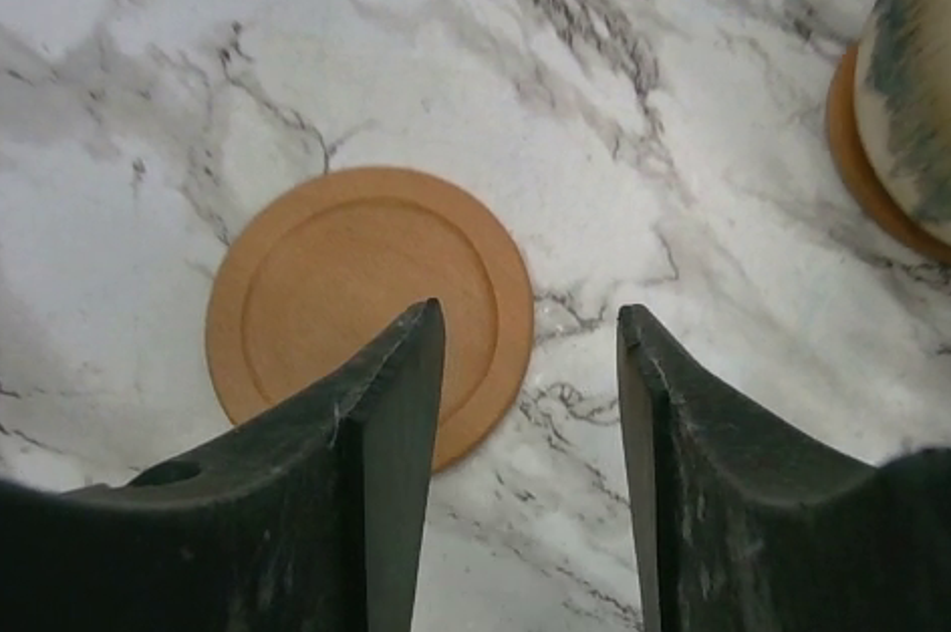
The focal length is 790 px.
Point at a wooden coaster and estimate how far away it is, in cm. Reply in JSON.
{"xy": [367, 312], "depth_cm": 21.9}
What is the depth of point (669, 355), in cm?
12.2
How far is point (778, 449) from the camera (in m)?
0.083
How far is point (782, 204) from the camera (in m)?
0.245
